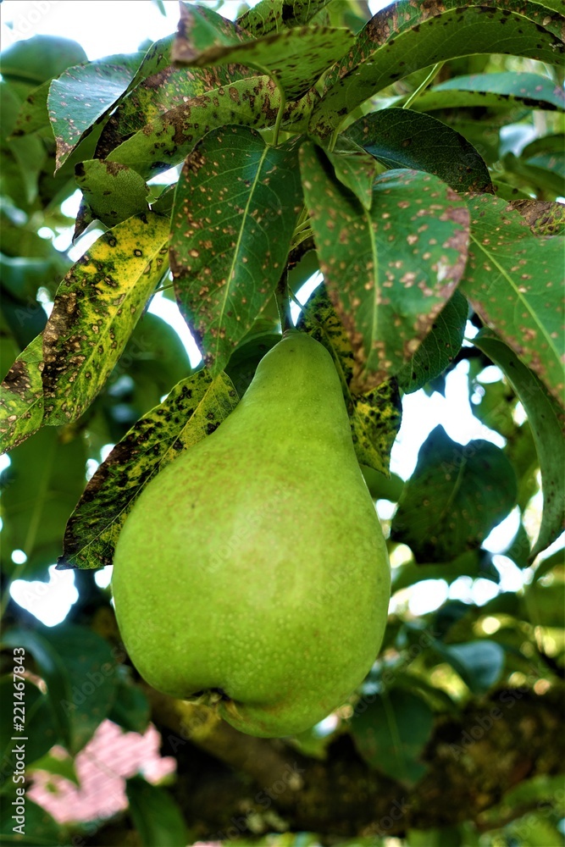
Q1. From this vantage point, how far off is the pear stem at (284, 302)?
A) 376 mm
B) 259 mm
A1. A

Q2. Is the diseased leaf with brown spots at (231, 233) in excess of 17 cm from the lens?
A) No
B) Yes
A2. B

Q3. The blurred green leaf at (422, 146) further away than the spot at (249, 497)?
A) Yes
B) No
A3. A

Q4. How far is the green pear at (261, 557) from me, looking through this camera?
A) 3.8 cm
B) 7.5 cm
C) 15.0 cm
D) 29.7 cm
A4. D

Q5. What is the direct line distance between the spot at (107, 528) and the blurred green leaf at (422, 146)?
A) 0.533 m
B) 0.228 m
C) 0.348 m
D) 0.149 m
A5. D

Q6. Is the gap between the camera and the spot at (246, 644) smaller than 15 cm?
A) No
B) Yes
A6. A

